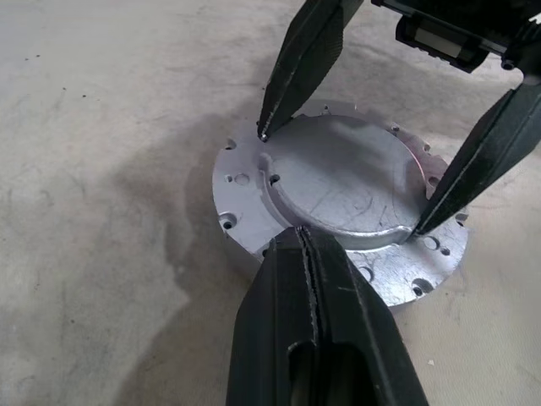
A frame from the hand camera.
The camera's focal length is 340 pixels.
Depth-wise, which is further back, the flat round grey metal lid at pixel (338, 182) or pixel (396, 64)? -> pixel (396, 64)
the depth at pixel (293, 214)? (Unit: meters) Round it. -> 0.11 m
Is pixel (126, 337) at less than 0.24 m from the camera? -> yes
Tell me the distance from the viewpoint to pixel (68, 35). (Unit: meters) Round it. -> 0.22 m
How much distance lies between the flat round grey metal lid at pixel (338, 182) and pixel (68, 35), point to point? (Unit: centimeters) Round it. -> 21 cm
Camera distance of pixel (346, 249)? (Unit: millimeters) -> 105 mm
